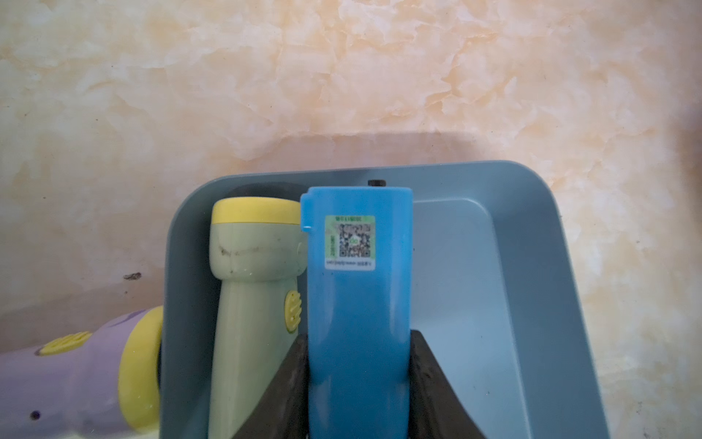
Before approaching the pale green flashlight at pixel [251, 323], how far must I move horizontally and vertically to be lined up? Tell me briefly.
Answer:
You'd go 4.0 cm left and 0.8 cm up.
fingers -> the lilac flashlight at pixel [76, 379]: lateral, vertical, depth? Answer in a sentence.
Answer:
The lilac flashlight at pixel [76, 379] is 10.1 cm left, 0.4 cm down and 0.8 cm back.
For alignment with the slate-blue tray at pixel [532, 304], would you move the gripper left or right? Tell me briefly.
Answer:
I'd say right.
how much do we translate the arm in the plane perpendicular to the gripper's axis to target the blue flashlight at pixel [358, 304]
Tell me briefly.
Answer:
Roughly 0.2 cm right and 3.6 cm up.
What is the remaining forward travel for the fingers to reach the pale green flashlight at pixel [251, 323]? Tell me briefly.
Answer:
The pale green flashlight at pixel [251, 323] is 0.5 cm ahead.
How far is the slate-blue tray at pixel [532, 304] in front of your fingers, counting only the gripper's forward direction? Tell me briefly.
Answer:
The slate-blue tray at pixel [532, 304] is 4.0 cm ahead.
